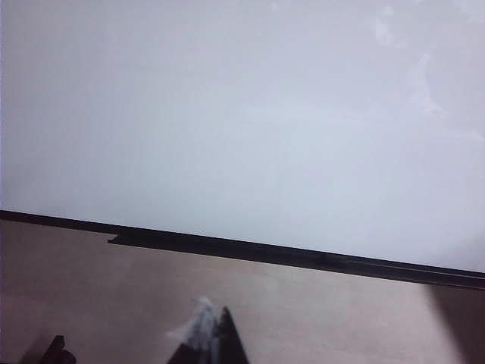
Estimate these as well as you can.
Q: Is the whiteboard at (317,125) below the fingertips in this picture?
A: no
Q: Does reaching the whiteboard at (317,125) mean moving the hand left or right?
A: right
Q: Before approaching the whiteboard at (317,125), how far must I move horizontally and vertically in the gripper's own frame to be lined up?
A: 9.2 centimetres to the right, 6.8 centimetres down
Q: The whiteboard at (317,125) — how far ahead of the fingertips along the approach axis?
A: 35.3 centimetres
